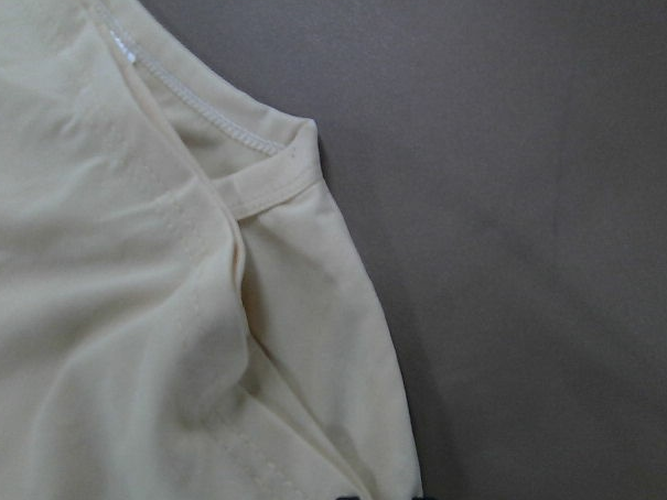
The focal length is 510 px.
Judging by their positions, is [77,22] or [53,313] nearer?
[53,313]

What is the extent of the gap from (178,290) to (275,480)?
0.227 ft

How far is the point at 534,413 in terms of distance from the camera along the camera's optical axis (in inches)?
6.01

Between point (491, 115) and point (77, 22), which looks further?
point (77, 22)

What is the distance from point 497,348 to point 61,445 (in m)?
0.146

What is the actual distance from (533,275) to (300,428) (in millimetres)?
88

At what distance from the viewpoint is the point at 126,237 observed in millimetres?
180

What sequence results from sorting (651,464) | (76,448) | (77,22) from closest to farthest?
(651,464), (76,448), (77,22)

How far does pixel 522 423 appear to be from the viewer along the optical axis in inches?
6.01

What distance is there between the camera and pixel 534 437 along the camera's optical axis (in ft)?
0.497

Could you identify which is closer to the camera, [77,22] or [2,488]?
[2,488]

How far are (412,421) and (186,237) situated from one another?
3.81 inches

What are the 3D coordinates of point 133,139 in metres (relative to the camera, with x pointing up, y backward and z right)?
(0.041, -0.188, -0.073)

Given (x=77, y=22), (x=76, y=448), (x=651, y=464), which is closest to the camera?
(x=651, y=464)

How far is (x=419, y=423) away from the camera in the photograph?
15.8cm

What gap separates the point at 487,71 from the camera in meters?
0.172

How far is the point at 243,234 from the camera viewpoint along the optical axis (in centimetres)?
17.5

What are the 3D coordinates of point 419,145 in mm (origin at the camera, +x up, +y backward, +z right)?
(35, -172, 29)

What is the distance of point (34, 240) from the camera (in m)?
0.184

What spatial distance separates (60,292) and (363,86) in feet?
0.421

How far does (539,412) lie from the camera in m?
0.152

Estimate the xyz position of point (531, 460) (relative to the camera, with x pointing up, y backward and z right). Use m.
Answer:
(-0.063, -0.151, 0.059)

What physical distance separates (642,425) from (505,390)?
39mm
